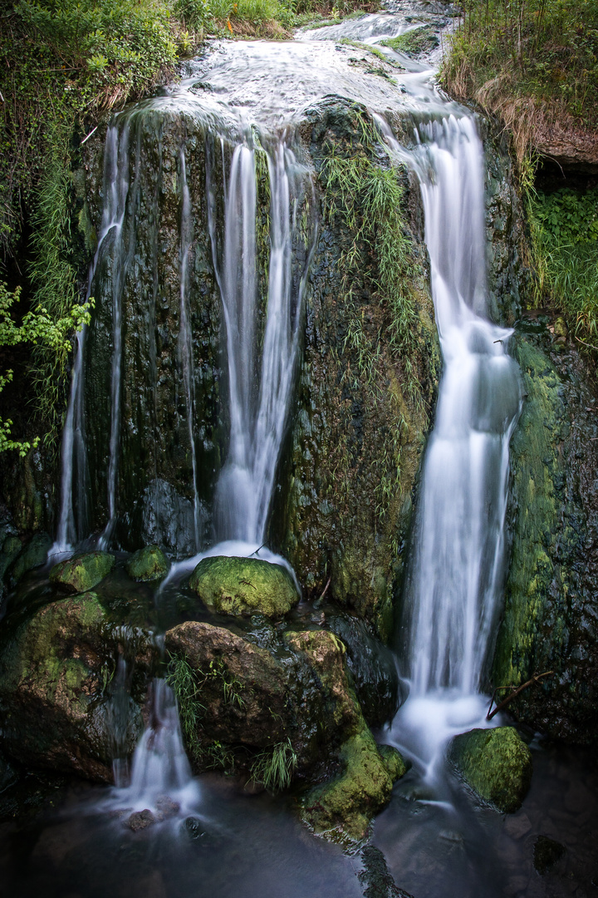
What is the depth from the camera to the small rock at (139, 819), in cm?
358.2
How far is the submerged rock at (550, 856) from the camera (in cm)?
343.0
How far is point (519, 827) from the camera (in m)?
3.592
